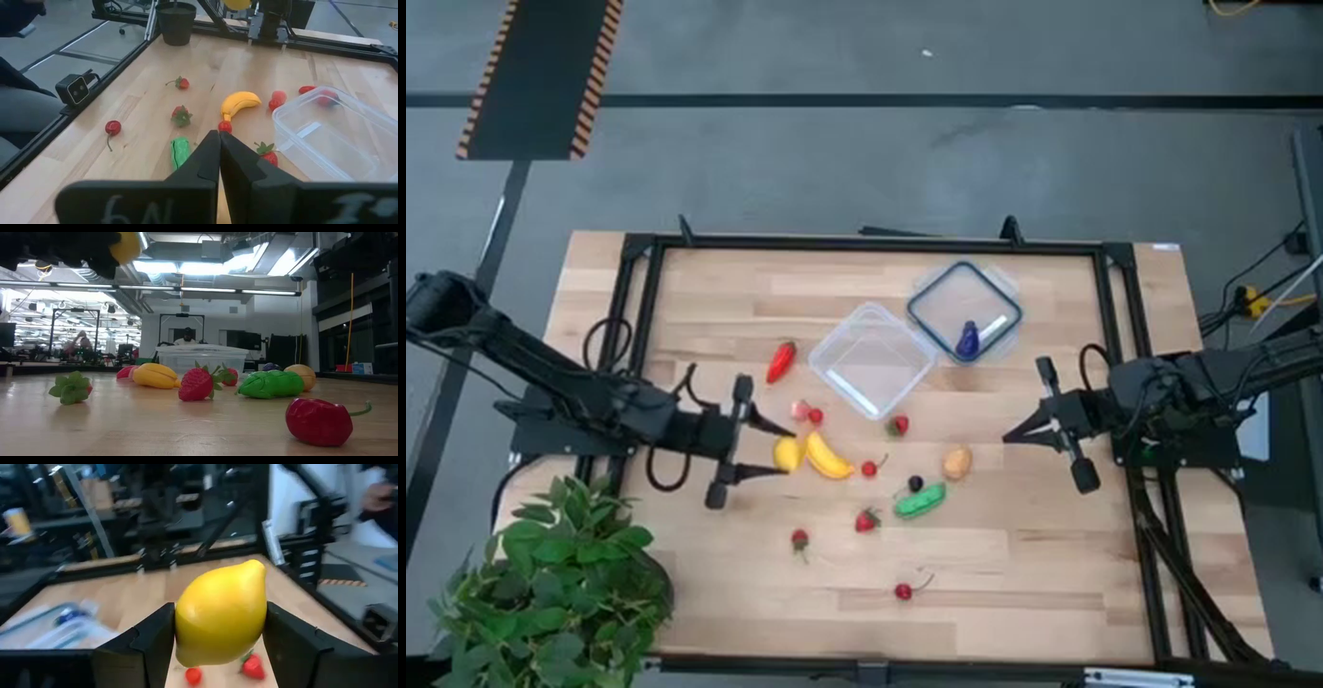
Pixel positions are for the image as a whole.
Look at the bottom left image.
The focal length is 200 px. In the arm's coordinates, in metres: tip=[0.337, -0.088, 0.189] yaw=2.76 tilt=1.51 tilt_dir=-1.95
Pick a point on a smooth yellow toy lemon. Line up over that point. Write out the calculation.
Smooth yellow toy lemon: at (222, 613)
Spot straight below the gripper: (219, 613)
Gap right in the image ~ -0.001 m
Gap up in the image ~ -0.023 m
Image right, in the arm's axes = (cos(yaw), sin(yaw)) = (cos(2.76), sin(2.76)) = (-0.928, 0.372)
Image up, in the arm's axes = (-sin(yaw), cos(yaw)) = (-0.372, -0.928)
Move = gap right * image right + gap up * image up = -0.001 * (-0.928, 0.372) + (-0.023) * (-0.372, -0.928) = (0.009, 0.021) m
Goal = tip + move = (0.337, -0.088) + (0.009, 0.021) = (0.346, -0.067) m
Distance to move = sqrt(0.009**2 + 0.021**2) = 0.023 m
Already lined up (within 0.02 m)? 0.023 >= 0.02, so no
